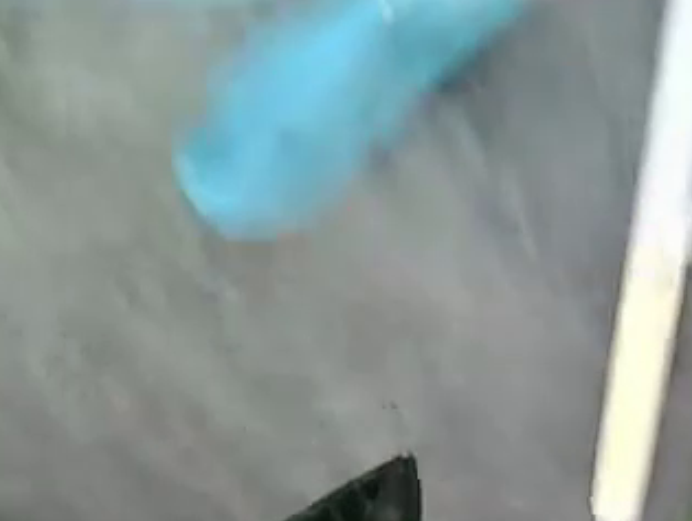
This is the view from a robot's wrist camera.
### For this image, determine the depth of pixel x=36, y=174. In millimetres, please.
224 millimetres

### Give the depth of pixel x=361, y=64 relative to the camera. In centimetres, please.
20.3 centimetres

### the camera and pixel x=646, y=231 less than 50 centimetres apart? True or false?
True

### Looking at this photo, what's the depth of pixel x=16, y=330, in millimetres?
237 millimetres

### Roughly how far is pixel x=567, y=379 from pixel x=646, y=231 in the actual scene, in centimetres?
4.0 centimetres

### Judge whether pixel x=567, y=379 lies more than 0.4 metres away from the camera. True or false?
False

